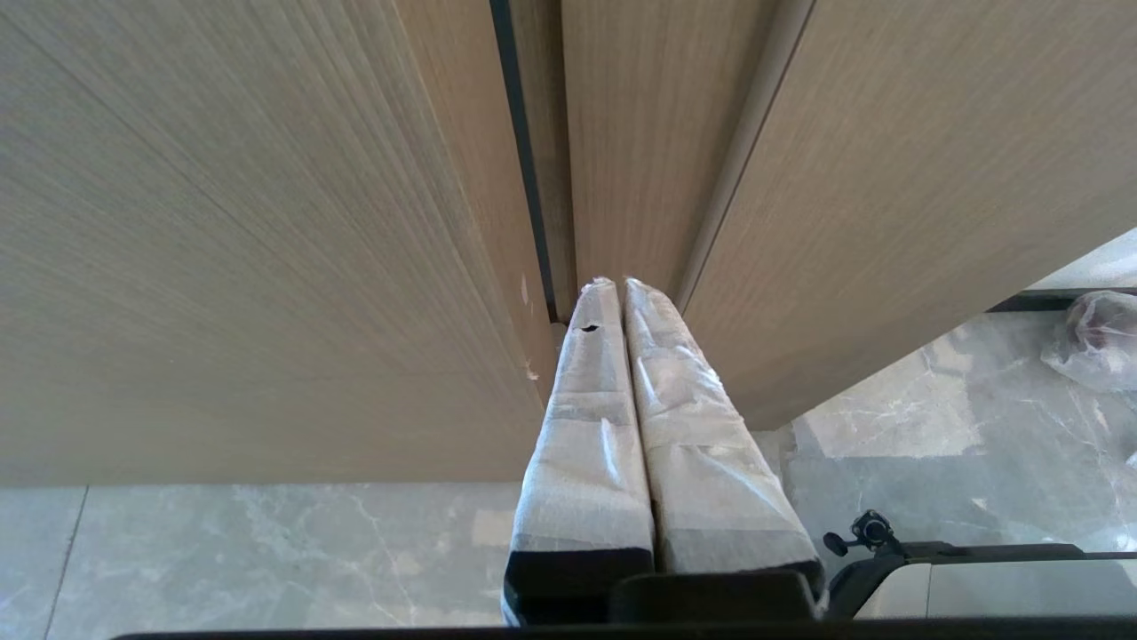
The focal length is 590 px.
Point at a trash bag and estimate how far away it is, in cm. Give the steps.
Location: (1091, 352)
Opposite edges: (1089, 293), (1089, 387)
Span in the image = 387 - 293 = 94 px
Actual span ~ 11.4 cm
Distance from the camera = focal length * actual span / span in the image = 590 * 11.4 / 94 = 71.6 cm
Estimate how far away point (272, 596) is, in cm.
64.9
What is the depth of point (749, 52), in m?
0.155
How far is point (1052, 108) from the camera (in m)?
0.167
